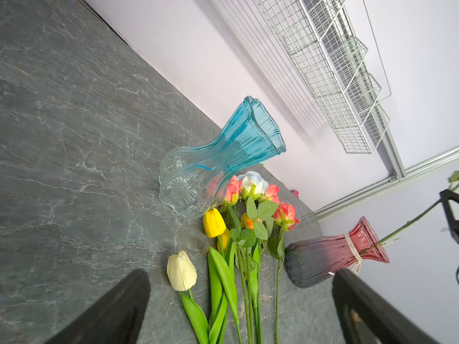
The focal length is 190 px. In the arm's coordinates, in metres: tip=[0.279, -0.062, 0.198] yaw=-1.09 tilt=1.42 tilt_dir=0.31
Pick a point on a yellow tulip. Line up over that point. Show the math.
Yellow tulip: pixel (180, 269)
Where the gripper would land: (85, 341)
Error right in the image ≈ 0.062 m
Error up in the image ≈ 0.071 m
Image right, in the arm's axes = (cos(yaw), sin(yaw)) = (cos(-1.09), sin(-1.09)) = (0.462, -0.887)
Image up, in the arm's axes = (-sin(yaw), cos(yaw)) = (0.887, 0.462)
Move = error right × image right + error up × image up = 0.062 × (0.462, -0.887) + 0.071 × (0.887, 0.462) = (0.092, -0.022) m
Target = tip + move = (0.279, -0.062) + (0.092, -0.022) = (0.371, -0.084) m
Distance to move = √(0.092² + (-0.022)²) = 0.095 m
Already lined up (within 0.02 m)? 0.095 ≥ 0.02, so no
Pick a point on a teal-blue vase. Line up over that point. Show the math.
Teal-blue vase: pixel (198, 170)
Where the gripper would land: (85, 341)
Error right in the image ≈ 0.019 m
Error up in the image ≈ 0.166 m
Image right, in the arm's axes = (cos(yaw), sin(yaw)) = (cos(-1.09), sin(-1.09)) = (0.462, -0.887)
Image up, in the arm's axes = (-sin(yaw), cos(yaw)) = (0.887, 0.462)
Move = error right × image right + error up × image up = 0.019 × (0.462, -0.887) + 0.166 × (0.887, 0.462) = (0.156, 0.060) m
Target = tip + move = (0.279, -0.062) + (0.156, 0.060) = (0.435, -0.002) m
Distance to move = √(0.156² + 0.060²) = 0.167 m
Already lined up (within 0.02 m)? 0.167 ≥ 0.02, so no
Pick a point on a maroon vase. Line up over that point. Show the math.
Maroon vase: pixel (314, 257)
Where the gripper would land: (85, 341)
Error right in the image ≈ 0.392 m
Error up in the image ≈ 0.191 m
Image right, in the arm's axes = (cos(yaw), sin(yaw)) = (cos(-1.09), sin(-1.09)) = (0.462, -0.887)
Image up, in the arm's axes = (-sin(yaw), cos(yaw)) = (0.887, 0.462)
Move = error right × image right + error up × image up = 0.392 × (0.462, -0.887) + 0.191 × (0.887, 0.462) = (0.351, -0.259) m
Target = tip + move = (0.279, -0.062) + (0.351, -0.259) = (0.630, -0.321) m
Distance to move = √(0.351² + (-0.259)²) = 0.436 m
Already lined up (within 0.02 m)? 0.436 ≥ 0.02, so no
